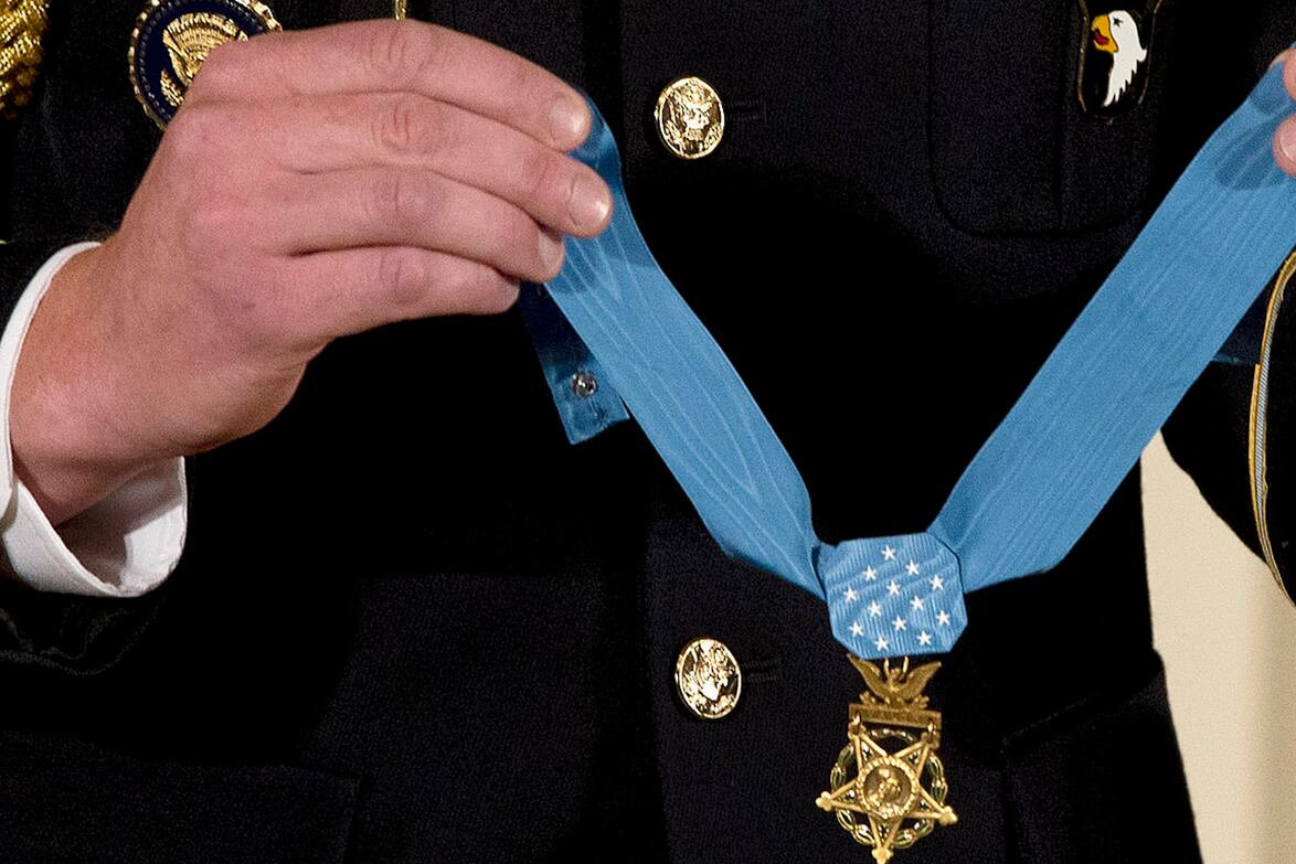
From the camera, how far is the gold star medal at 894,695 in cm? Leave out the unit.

82.8

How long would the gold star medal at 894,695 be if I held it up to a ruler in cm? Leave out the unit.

9.0

